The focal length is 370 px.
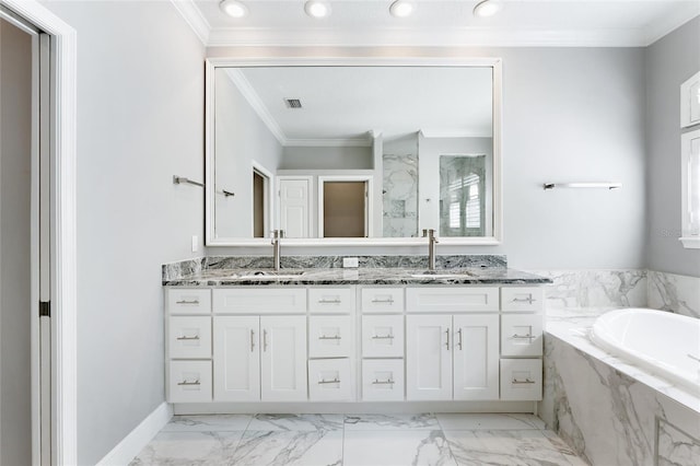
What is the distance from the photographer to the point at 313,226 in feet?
8.58

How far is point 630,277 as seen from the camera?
2592 mm

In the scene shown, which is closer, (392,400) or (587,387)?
(587,387)

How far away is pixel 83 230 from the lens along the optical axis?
1.45 metres

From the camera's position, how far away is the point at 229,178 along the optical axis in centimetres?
264

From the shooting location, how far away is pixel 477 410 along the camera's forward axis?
7.18 ft

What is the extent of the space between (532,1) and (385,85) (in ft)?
3.32

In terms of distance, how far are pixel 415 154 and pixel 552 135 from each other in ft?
3.23

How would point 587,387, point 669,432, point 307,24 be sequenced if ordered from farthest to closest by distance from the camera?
point 307,24
point 587,387
point 669,432

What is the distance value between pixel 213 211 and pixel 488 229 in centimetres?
196

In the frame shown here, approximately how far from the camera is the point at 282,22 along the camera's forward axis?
2.46 meters

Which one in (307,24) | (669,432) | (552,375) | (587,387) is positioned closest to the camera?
(669,432)

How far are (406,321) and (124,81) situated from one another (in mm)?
1876

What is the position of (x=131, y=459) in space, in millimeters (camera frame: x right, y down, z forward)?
(-1044, 1086, 1750)

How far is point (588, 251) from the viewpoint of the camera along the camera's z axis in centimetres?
261

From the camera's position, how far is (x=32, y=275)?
4.38 feet

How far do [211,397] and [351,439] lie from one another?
83cm

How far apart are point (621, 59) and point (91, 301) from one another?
3.51 m

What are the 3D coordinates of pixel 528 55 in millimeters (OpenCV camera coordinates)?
(1265, -1257, 2588)

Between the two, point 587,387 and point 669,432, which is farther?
point 587,387

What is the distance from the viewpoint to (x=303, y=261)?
263cm

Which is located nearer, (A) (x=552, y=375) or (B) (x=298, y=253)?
(A) (x=552, y=375)

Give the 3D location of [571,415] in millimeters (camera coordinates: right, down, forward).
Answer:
(1122, 923, 1854)
